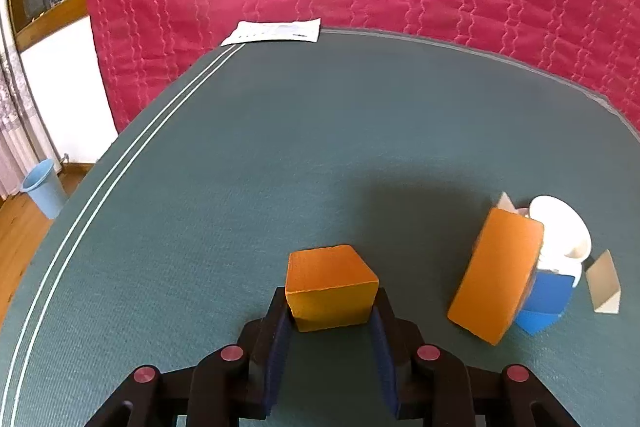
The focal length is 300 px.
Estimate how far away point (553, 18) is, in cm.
37.5
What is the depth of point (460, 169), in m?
0.204
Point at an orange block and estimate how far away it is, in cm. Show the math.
Position in the image: (330, 287)
Endpoints: (285, 294), (378, 280)
Apparent size = √((378 − 285)² + (294 − 280)²) = 94 px
Real size ≈ 3.2 cm
Distance = focal length × real size ÷ apparent size = 300 × 3.2 ÷ 94 = 10.2 cm
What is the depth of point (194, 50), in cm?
50.1
